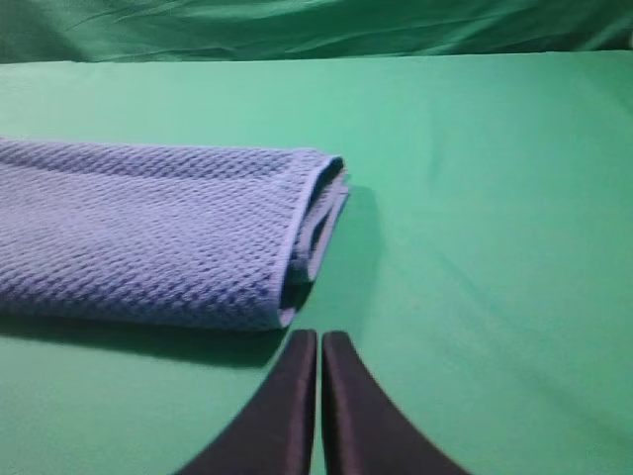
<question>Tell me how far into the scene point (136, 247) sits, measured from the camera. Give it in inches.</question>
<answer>12.6</answer>
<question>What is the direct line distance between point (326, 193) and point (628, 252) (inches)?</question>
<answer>8.0</answer>
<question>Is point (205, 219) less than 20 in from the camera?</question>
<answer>yes</answer>
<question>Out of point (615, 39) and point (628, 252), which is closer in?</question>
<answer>point (628, 252)</answer>
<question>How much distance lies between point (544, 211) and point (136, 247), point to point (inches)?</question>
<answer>11.1</answer>
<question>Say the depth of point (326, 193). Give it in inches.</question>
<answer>14.8</answer>
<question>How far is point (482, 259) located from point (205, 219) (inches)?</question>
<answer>7.5</answer>
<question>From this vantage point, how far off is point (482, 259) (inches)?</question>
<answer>12.6</answer>
